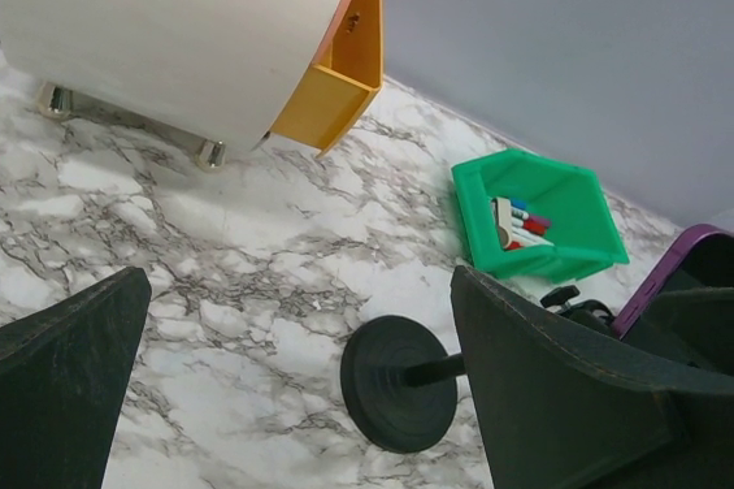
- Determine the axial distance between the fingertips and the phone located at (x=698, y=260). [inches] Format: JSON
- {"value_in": 1.6}
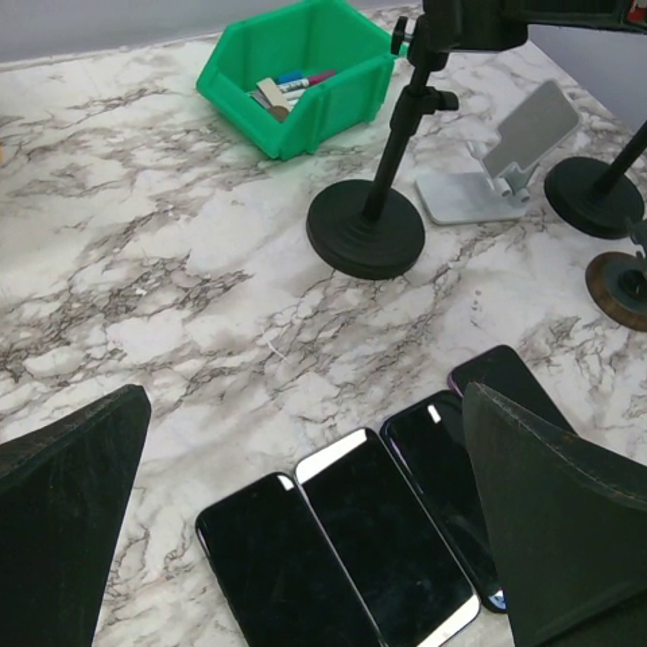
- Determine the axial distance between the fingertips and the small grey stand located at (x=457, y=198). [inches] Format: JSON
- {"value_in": 14.5}
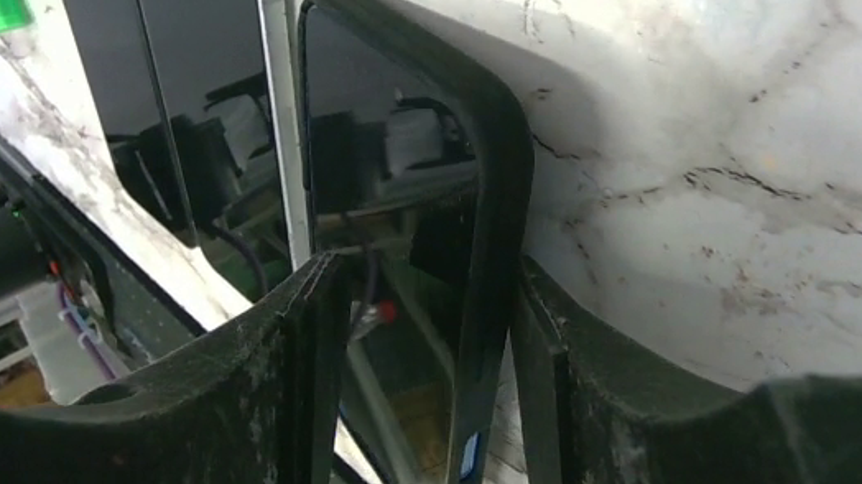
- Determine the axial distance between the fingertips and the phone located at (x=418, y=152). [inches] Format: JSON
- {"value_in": 0.4}
